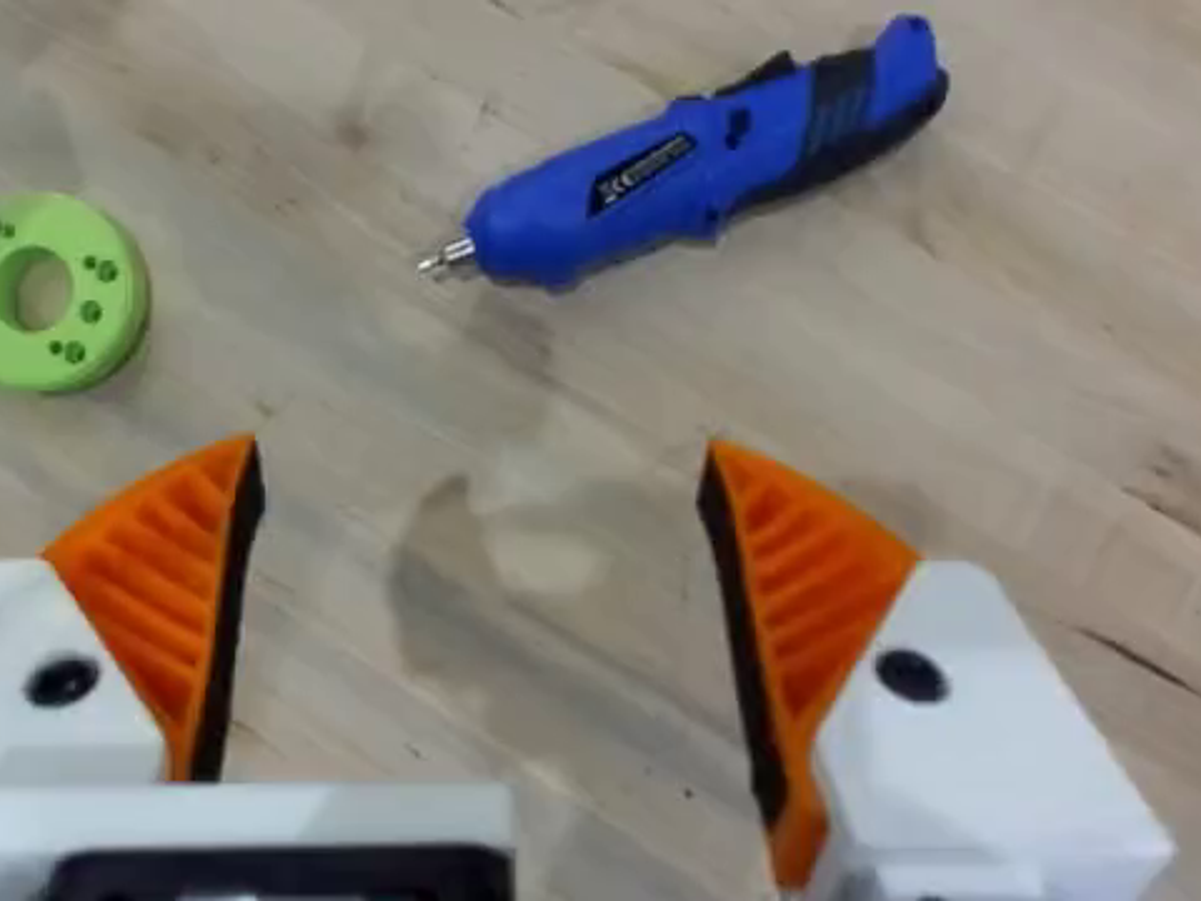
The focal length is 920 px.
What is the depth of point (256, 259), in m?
0.42
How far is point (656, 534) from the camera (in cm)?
40.4
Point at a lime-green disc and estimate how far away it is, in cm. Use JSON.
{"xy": [58, 359], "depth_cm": 40.4}
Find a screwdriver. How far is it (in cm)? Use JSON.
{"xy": [759, 141], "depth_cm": 36.6}
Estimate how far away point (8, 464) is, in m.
0.42
